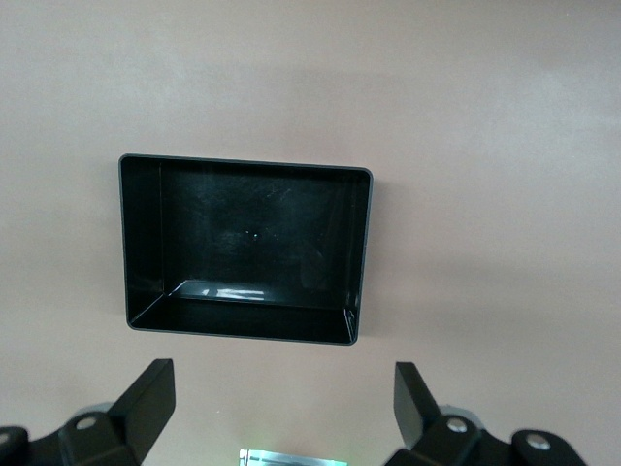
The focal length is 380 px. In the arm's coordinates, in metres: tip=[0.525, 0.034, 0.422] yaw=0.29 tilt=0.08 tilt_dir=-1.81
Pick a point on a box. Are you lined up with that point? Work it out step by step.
Box: pixel (240, 248)
Going straight down, the gripper lands at: (314, 223)
Error right in the picture ≈ -0.116 m
Error up in the picture ≈ -0.038 m
Picture right, in the arm's axes = (cos(yaw), sin(yaw)) = (cos(0.29), sin(0.29)) = (0.958, 0.286)
Picture up, in the arm's axes = (-sin(yaw), cos(yaw)) = (-0.286, 0.958)
Move = error right × picture right + error up × picture up = -0.116 × (0.958, 0.286) + (-0.038) × (-0.286, 0.958) = (-0.100, -0.070) m
Target = tip + move = (0.525, 0.034) + (-0.100, -0.070) = (0.425, -0.036) m
Length of the move = √((-0.100)² + (-0.070)²) = 0.122 m
Lined up (within 0.02 m)? 0.122 ≥ 0.02, so no
